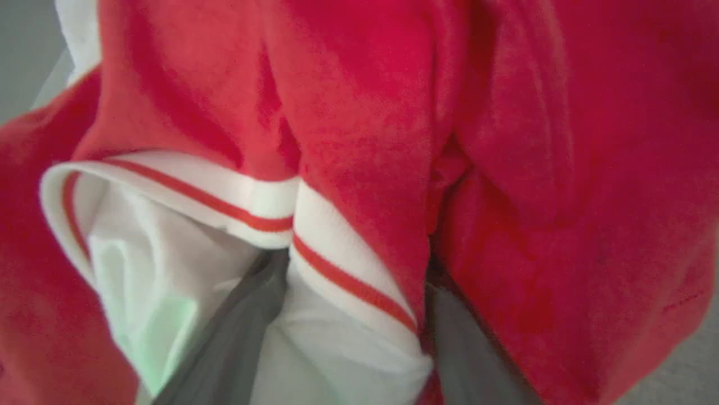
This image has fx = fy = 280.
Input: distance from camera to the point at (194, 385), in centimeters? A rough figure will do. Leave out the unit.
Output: 5
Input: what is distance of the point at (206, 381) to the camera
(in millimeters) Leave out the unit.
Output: 55
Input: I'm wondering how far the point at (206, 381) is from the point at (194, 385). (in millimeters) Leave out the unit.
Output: 2
